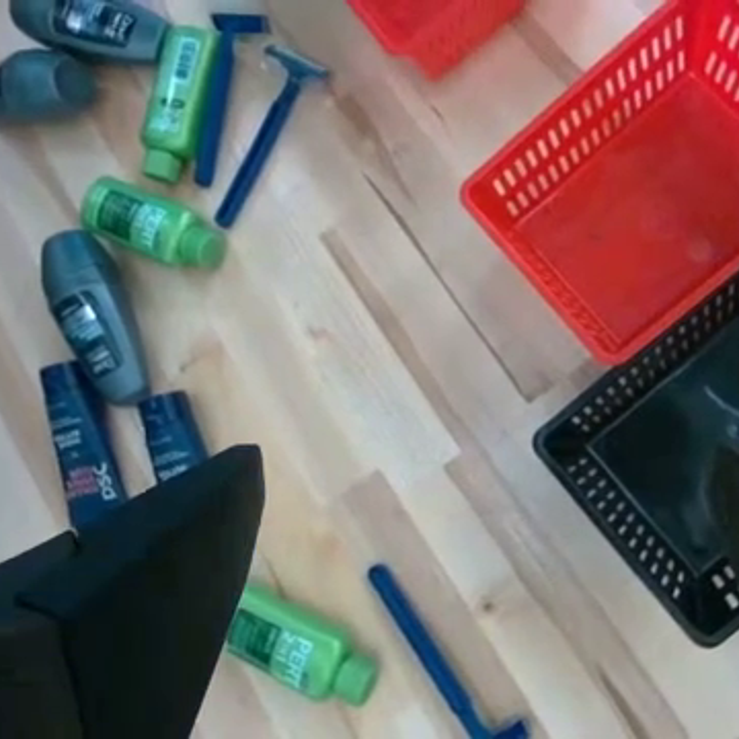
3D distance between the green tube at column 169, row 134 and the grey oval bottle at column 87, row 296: 11.2 cm
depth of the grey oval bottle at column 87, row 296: 39.8 cm
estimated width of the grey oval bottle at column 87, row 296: 4.2 cm
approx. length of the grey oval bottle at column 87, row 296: 11.1 cm
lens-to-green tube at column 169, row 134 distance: 41.3 cm
